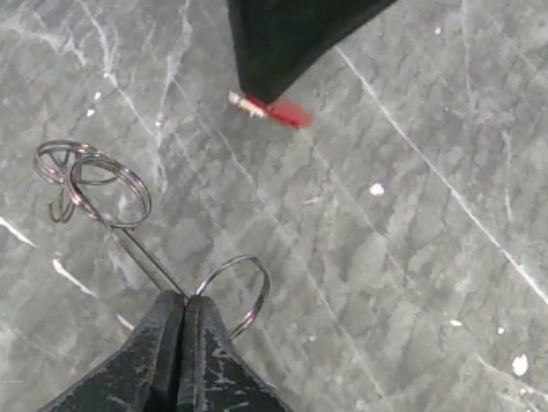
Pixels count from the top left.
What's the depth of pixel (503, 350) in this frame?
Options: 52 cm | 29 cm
29 cm
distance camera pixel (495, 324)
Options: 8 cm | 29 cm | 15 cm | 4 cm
29 cm
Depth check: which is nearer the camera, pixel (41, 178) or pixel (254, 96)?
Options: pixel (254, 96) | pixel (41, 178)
pixel (254, 96)
